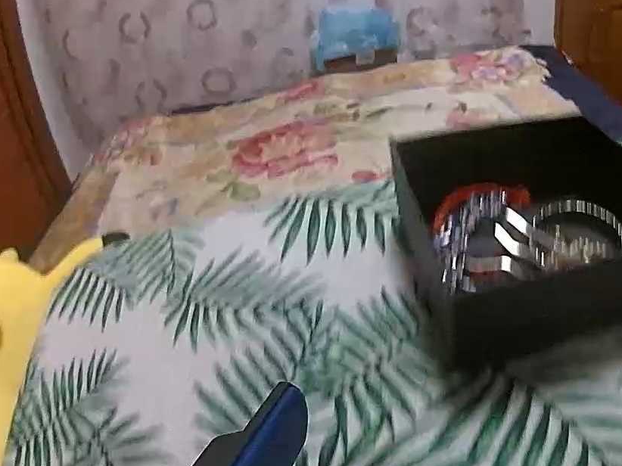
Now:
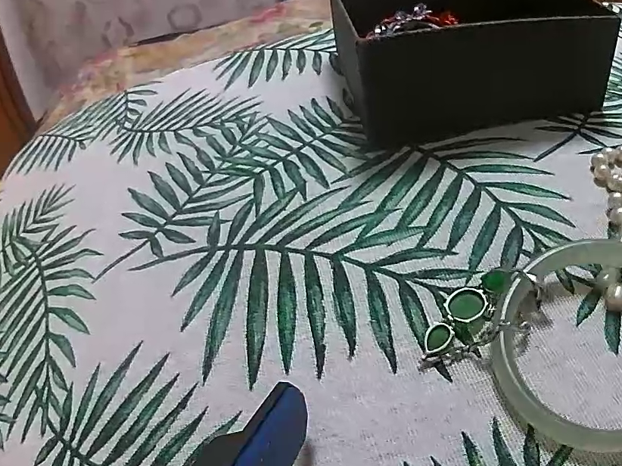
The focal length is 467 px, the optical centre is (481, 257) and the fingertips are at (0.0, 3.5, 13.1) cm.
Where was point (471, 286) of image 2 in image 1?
out of view
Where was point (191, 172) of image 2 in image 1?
[262, 374]
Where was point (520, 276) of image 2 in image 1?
out of view
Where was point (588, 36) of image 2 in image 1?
out of view
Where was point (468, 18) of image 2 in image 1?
[542, 200]
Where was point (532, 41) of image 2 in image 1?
[617, 274]
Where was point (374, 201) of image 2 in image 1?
[465, 444]
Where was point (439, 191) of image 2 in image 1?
[527, 430]
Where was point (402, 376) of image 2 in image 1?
out of view
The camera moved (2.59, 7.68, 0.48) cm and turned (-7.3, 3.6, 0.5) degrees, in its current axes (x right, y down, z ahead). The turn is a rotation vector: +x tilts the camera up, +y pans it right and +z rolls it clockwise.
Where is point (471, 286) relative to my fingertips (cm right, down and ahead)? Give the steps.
Same point in image 1: out of view, so can't triangulate
Estimated depth ≈ 15.2 cm
Right of the camera = (x - centre x) * depth / focal length = (471 - 481) * 15.2 / 467 = -0.3 cm
Down from the camera = (y - centre y) * depth / focal length = (286 - 257) * 15.2 / 467 = 0.9 cm
Offset = (right, down, depth) - fingertips = (-0.3, 0.9, 15.2) - (0.0, 3.5, 13.1) = (-0.3, -2.6, 2.1) cm
Would closing now pinch that exact spot? no
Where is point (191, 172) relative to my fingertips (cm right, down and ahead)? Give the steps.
Same point in image 1: (262, 374)
Lens distortion: too large to triangulate
Estimated depth ≈ 19.9 cm
Right of the camera ≈ -14.6 cm
Down from the camera ≈ -4.3 cm
Offset = (right, down, depth) - fingertips = (-14.6, -4.3, 19.9) - (0.0, 3.5, 13.1) = (-14.6, -7.8, 6.8) cm
Would closing now pinch that exact spot? no
